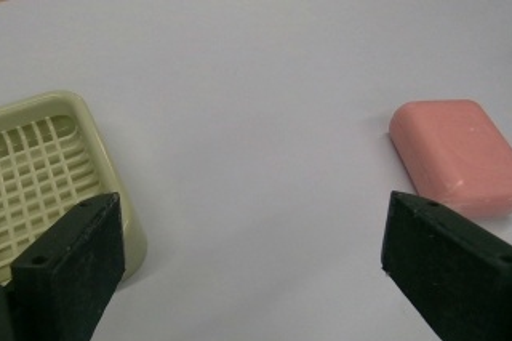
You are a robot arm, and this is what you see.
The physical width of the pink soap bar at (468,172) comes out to 8 cm.
